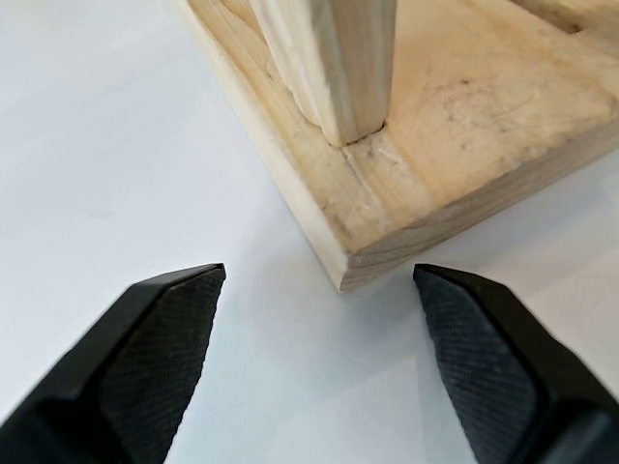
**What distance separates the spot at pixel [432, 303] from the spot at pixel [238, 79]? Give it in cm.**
Roughly 10.1 cm

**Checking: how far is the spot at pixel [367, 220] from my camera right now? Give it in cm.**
Roughly 7.4 cm

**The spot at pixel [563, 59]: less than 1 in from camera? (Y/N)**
N

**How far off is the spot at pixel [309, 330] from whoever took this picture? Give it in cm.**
Roughly 10.0 cm

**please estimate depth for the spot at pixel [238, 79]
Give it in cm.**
Roughly 10.7 cm

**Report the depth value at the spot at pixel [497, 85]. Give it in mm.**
Roughly 85 mm

